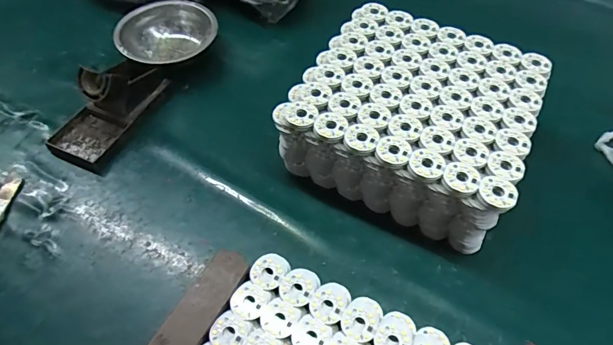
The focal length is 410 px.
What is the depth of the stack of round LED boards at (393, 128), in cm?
44.3
